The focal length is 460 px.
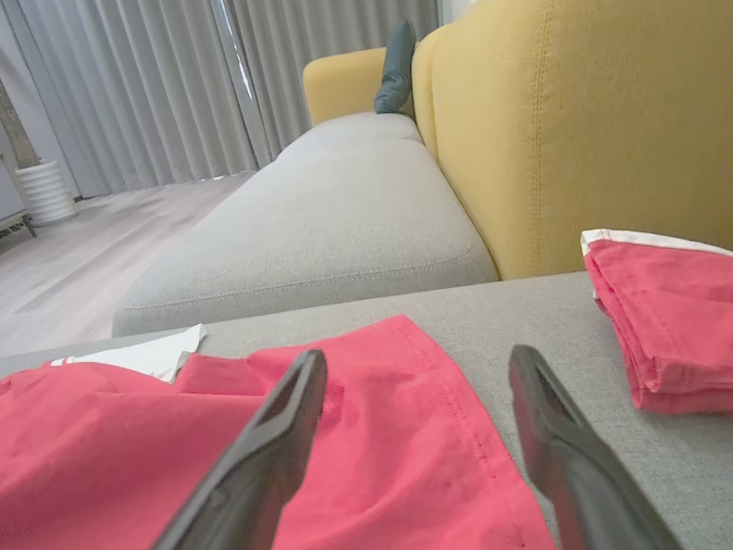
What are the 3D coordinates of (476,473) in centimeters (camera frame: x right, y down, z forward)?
(5.3, 9.6, 20.8)

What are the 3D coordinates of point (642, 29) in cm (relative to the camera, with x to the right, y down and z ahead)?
(27.1, -24.2, 44.3)

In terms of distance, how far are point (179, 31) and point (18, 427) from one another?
385.4cm

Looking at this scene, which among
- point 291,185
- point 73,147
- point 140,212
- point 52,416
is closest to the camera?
point 52,416

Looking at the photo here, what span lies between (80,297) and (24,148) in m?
2.046

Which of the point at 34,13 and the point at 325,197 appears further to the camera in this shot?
the point at 34,13

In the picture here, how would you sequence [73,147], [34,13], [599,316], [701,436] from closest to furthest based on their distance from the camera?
[701,436]
[599,316]
[34,13]
[73,147]

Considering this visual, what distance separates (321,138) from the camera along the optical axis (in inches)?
75.54

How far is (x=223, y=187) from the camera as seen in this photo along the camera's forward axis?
3372 mm

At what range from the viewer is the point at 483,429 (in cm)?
23.0

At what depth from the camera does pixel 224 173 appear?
153.08 inches

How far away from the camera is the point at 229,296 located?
0.639 m

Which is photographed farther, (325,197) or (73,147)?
(73,147)

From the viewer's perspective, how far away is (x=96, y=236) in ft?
8.657

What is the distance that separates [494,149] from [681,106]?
0.730 feet

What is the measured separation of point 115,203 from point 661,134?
3.779m

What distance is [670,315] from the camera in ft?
0.768

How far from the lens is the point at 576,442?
7.3 cm

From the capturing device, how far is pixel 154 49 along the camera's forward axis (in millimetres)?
3578

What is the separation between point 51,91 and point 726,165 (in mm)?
4405

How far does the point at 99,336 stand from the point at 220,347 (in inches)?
48.00

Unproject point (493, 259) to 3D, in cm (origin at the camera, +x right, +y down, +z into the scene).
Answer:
(19.2, -2.3, 67.9)

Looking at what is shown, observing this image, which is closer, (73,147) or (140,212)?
(140,212)
